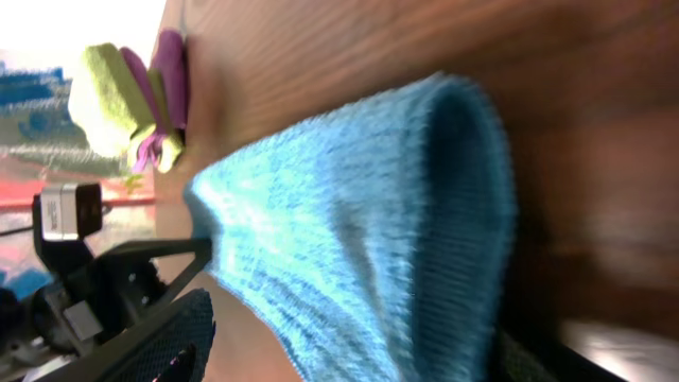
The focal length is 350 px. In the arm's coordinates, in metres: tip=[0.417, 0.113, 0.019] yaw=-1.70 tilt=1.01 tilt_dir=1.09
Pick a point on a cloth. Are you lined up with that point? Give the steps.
Cloth: pixel (354, 212)
Spot straight below the gripper: (357, 308)
Offset right in the image ≈ 0.000 m
Offset up in the image ≈ 0.028 m
Image right, in the arm's axes = (cos(yaw), sin(yaw)) = (cos(-1.70), sin(-1.70)) = (-0.129, -0.992)
Image up, in the arm's axes = (-sin(yaw), cos(yaw)) = (0.992, -0.129)
Move = offset right * image right + offset up * image up = 0.000 * (-0.129, -0.992) + 0.028 * (0.992, -0.129) = (0.028, -0.004) m
Target = tip + move = (0.417, 0.113) + (0.028, -0.004) = (0.445, 0.109) m
Length of the move = sqrt(0.028^2 + (-0.004)^2) = 0.028 m
Lined up (within 0.02 m)? 0.028 >= 0.02, so no
